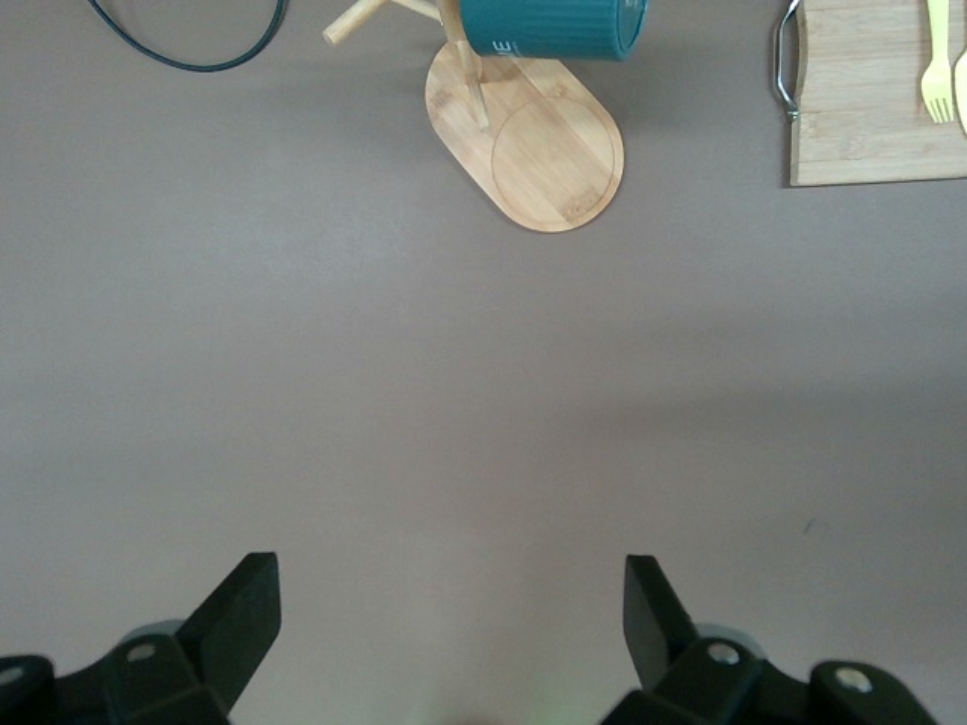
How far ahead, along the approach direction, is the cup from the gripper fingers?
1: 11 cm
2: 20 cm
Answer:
2
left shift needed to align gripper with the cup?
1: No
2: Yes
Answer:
1
